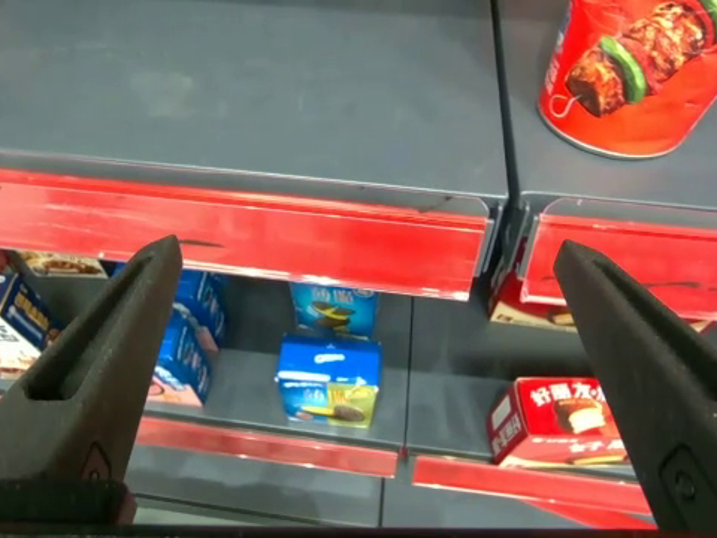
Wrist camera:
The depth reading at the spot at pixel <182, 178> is 20.7 cm.
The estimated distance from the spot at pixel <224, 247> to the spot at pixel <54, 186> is 7.8 cm.
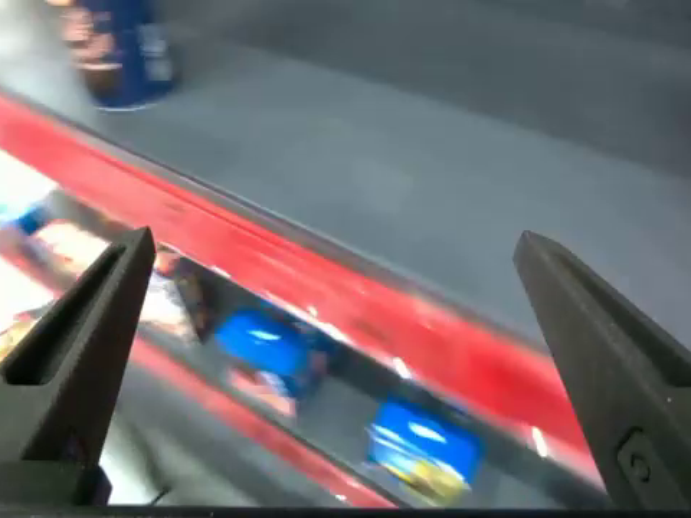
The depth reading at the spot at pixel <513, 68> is 32.1 cm.
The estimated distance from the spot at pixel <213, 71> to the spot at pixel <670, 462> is 33.0 cm.
